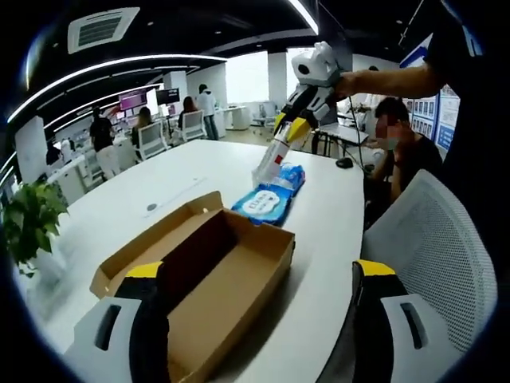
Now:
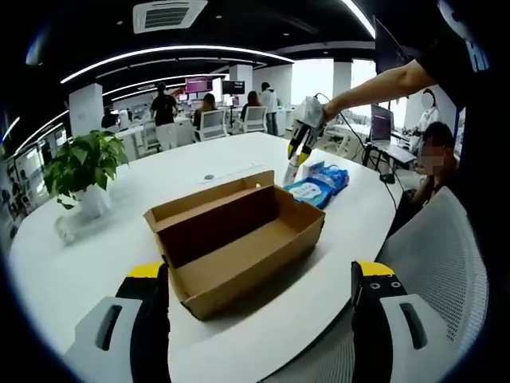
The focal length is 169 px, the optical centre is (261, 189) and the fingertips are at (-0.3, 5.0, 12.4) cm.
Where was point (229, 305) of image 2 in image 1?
[220, 364]
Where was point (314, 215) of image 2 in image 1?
[282, 238]
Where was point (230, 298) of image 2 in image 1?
[220, 361]
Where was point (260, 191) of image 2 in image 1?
[210, 220]
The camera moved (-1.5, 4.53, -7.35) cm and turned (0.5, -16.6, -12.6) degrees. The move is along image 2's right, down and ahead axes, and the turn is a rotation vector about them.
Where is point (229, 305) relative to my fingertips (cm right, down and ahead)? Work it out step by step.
Match in image 1: (220, 364)
Lens distortion: too large to triangulate
Depth ≈ 22.4 cm
Right of the camera ≈ -5.2 cm
Down from the camera ≈ 18.8 cm
Offset = (right, down, depth) − fingertips = (-5.2, 18.8, 22.4) − (-0.3, 5.0, 12.4) = (-4.9, 13.8, 10.0) cm
Between the fingers? no
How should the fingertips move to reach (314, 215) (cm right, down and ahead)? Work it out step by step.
Match in image 1: (282, 238)
Lens distortion: small
Without the rotation = (282, 238) rotated by (-0.5, 16.6, 12.6) degrees = (322, 253)
Disparity in y = 253 − 215 = 38 px
Pixels from centre = 253 − 189 = 64 px
Depth = (focal length × move down − pixels from centre × move ahead) ÷ disparity = (169 × 4.53 − 64 × (-7.35)) ÷ 38 = (765.57 − (-470.4)) ÷ 38 = 1235.97 ÷ 38 = 32.5 cm
Right of the camera ≈ 10.7 cm
Down from the camera ≈ 5.1 cm
Offset = (right, down, depth) − fingertips = (10.7, 5.1, 32.5) − (-0.3, 5.0, 12.4) = (11.0, 0.1, 20.1) cm
Between the fingers? no
